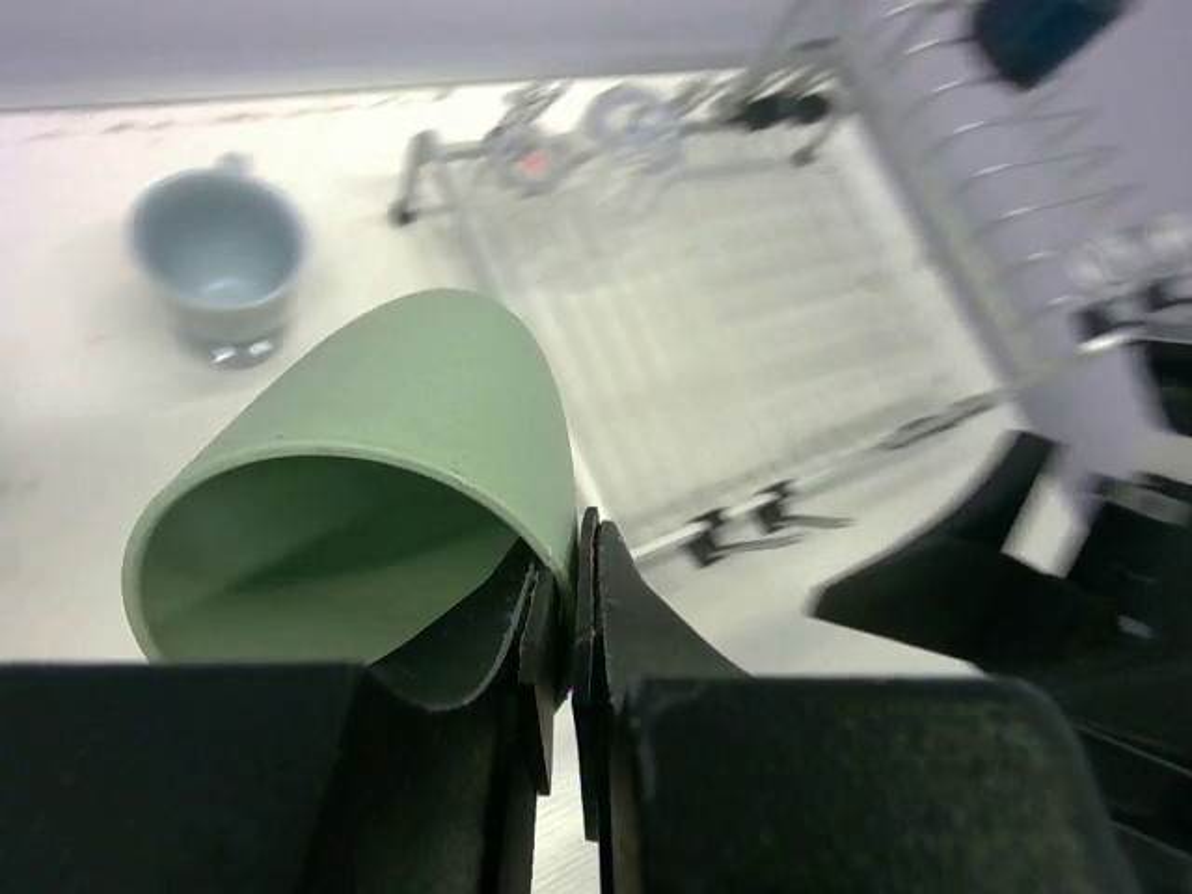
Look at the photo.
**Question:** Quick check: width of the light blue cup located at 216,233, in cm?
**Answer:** approx. 8.3 centimetres

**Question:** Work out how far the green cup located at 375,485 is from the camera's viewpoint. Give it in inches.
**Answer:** approx. 7.1 inches

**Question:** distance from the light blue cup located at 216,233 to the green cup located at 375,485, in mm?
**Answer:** approx. 316 millimetres

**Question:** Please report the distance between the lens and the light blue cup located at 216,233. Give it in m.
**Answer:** approx. 0.414 metres

